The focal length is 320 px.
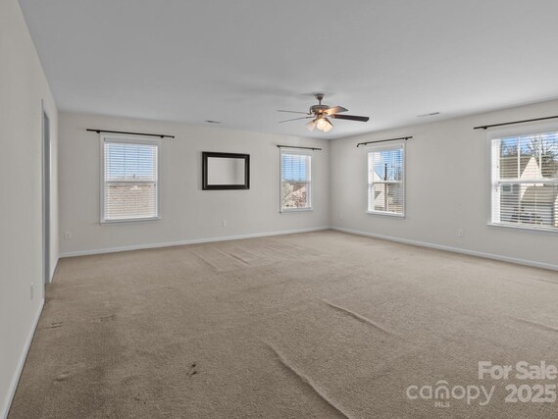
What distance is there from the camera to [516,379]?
6.97 ft

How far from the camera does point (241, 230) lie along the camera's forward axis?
7.18 meters

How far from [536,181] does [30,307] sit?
6.48 m

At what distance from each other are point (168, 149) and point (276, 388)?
521 cm

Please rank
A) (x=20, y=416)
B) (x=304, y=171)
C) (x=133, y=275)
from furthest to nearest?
1. (x=304, y=171)
2. (x=133, y=275)
3. (x=20, y=416)

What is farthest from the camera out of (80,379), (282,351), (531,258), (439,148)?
(439,148)

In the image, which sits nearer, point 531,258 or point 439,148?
point 531,258

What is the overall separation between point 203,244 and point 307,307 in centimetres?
369

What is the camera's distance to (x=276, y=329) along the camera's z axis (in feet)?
8.98

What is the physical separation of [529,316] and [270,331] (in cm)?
245

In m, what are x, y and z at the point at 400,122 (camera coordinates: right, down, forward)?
(2.34, -1.69, 6.25)

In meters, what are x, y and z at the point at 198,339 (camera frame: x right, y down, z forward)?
(-0.65, 1.05, 2.54)

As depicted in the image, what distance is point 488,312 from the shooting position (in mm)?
3165

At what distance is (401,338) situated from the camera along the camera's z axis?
2.62 m

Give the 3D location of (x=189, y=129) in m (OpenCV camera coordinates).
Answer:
(-1.82, -1.63, 6.38)

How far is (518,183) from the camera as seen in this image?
5.13 m

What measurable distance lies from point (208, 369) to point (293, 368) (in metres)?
0.58

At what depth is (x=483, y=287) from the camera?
395 centimetres

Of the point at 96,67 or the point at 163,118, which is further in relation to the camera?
the point at 163,118

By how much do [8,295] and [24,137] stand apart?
1.18 m

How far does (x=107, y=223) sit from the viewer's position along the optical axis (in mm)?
5550

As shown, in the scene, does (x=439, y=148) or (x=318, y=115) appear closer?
(x=318, y=115)

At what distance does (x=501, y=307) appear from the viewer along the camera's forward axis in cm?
330
